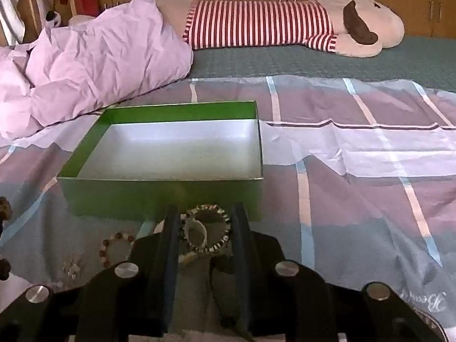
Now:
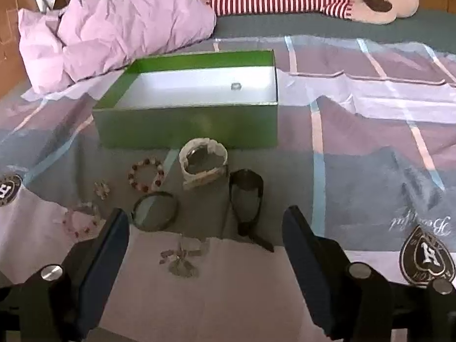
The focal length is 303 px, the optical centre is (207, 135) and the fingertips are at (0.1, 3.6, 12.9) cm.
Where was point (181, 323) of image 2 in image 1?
out of view
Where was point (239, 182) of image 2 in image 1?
[221, 265]
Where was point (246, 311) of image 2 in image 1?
out of view
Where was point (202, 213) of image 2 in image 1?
[181, 300]
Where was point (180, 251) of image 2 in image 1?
out of view
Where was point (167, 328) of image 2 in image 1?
out of view
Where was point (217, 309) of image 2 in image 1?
out of view
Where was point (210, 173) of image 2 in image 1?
[188, 255]
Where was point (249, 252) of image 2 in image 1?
out of view
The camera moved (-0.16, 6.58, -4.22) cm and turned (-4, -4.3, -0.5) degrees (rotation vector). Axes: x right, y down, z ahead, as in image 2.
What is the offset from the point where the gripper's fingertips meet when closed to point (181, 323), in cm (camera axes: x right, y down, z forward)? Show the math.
In image 1: out of view, so can't triangulate
Depth by eye ≈ 23.5 cm
Right of the camera ≈ -2.3 cm
Down from the camera ≈ 17.0 cm
From the fingertips = (right, down, depth) - fingertips = (-2.3, 17.0, 23.5) - (0.1, 3.6, 12.9) = (-2.4, 13.4, 10.6) cm
Between the fingers? no
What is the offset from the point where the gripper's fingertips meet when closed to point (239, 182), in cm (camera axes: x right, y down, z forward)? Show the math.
In image 1: (221, 265)
Lens distortion: too large to triangulate
Depth by eye ≈ 36.3 cm
Right of the camera = (x - centre x) · depth / focal length = (239 - 207) · 36.3 / 303 = 3.8 cm
Down from the camera = (y - centre y) · depth / focal length = (182 - 135) · 36.3 / 303 = 5.6 cm
From the fingertips = (right, down, depth) - fingertips = (3.8, 5.6, 36.3) - (0.1, 3.6, 12.9) = (3.7, 2.0, 23.4) cm
Between the fingers? no
